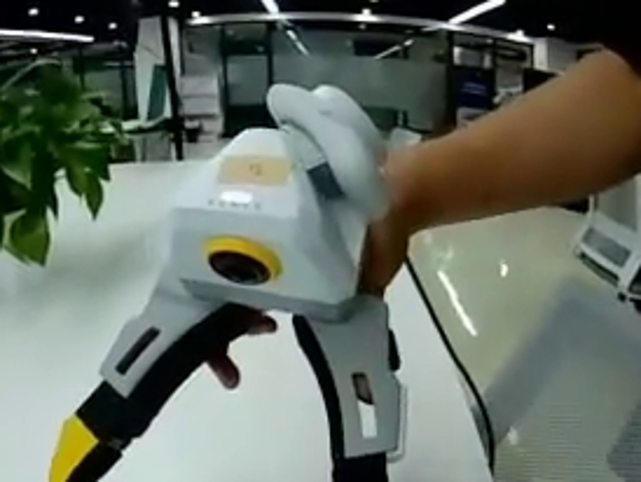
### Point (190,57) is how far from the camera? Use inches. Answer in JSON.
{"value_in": 233.7}

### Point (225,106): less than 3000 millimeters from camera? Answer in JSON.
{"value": false}

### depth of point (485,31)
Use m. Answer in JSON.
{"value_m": 5.701}

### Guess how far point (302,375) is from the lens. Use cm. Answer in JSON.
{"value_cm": 49.0}

